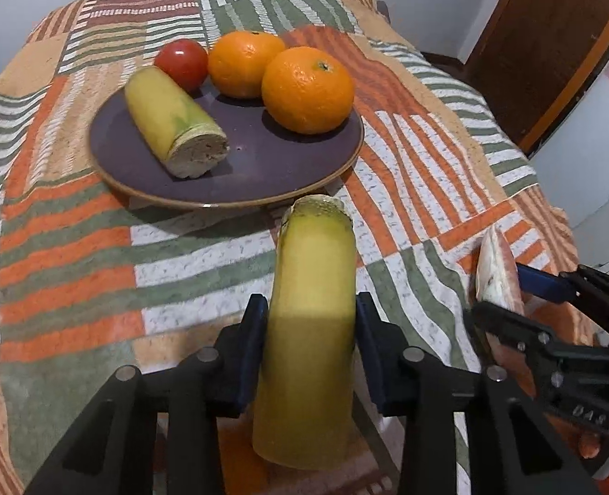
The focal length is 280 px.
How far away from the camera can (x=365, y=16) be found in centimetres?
32.8

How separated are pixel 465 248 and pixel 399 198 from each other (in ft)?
0.201

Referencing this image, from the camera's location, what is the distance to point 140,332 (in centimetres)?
11.3

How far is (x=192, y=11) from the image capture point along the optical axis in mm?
276

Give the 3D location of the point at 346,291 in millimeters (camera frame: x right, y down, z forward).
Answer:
(16, 17, 109)

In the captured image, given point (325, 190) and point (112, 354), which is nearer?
point (112, 354)

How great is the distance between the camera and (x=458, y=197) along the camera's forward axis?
0.638 ft

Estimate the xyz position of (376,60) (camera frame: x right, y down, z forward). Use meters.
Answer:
(0.083, -0.215, 0.269)

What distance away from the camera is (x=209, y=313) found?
0.414ft

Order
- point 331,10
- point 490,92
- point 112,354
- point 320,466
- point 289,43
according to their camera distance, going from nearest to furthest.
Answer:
point 320,466 < point 112,354 < point 289,43 < point 331,10 < point 490,92

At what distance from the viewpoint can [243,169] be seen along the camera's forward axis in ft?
0.512

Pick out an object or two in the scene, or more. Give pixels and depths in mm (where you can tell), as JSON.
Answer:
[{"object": "purple plate", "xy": [256, 163], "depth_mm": 161}, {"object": "brown door", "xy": [555, 39]}, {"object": "red tomato", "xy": [183, 63], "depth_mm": 165}]

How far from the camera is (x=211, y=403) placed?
0.214 ft

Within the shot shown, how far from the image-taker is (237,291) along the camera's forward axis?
133mm

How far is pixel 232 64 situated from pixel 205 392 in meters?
0.199

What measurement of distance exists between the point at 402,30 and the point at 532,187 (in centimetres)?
166.6

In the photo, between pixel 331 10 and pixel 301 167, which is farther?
pixel 331 10

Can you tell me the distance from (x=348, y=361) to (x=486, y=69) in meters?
2.188
